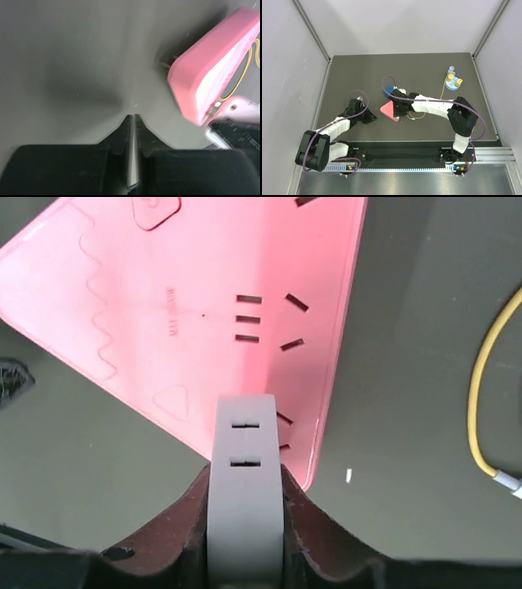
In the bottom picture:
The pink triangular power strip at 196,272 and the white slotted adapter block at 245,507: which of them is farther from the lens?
The pink triangular power strip sits farther back.
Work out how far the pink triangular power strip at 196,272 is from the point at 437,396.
About 103 mm.
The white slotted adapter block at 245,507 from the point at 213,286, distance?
Roughly 67 mm in a straight line.
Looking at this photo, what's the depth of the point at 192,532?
Close to 83 mm.
